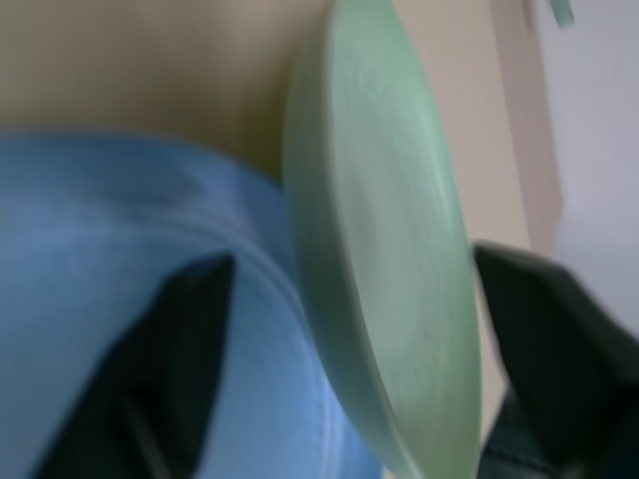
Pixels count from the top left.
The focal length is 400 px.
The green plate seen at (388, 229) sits 19.9 cm from the camera.
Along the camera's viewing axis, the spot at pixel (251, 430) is 13.9 cm out.
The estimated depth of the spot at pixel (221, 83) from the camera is 14.1 cm.
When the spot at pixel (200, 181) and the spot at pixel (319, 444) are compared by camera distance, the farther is the spot at pixel (319, 444).
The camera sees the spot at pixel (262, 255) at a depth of 13.7 cm.
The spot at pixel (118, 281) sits 10.6 cm from the camera.
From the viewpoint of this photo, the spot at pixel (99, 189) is 9.7 cm away.
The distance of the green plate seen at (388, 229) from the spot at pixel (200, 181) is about 11.2 cm.
